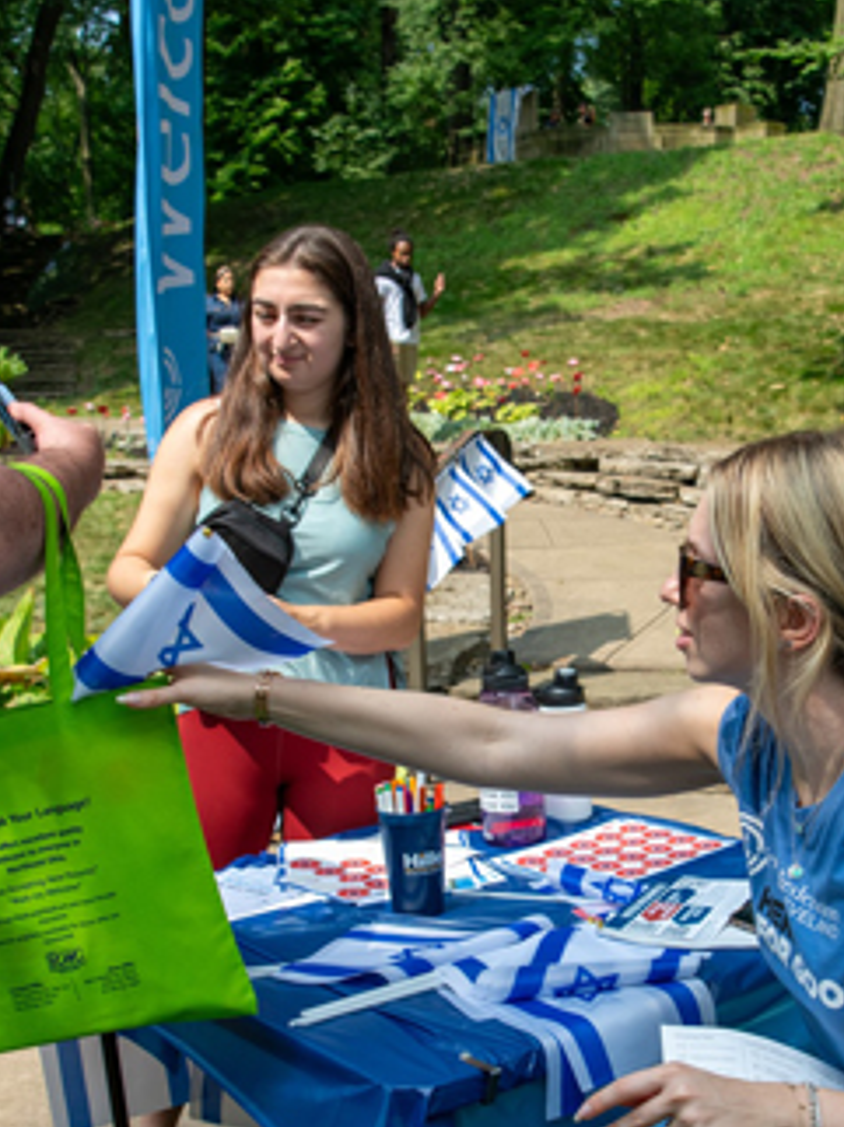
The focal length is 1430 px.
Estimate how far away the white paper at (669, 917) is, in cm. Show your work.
Edge pixels: (602, 926), (754, 926)
Physical size ≈ 23.0 cm
Size in the image = 754 - 602 = 152 px
Depth = focal length × physical size / size in the image = 1430 × 23.0 / 152 = 216.4 cm
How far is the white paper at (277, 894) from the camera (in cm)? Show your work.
Edge pixels: (227, 919), (323, 895)
Physical size ≈ 16.6 cm
Size in the image = √((323 - 227)² + (919 - 895)²) = 99 px
Depth = focal length × physical size / size in the image = 1430 × 16.6 / 99 = 239.8 cm
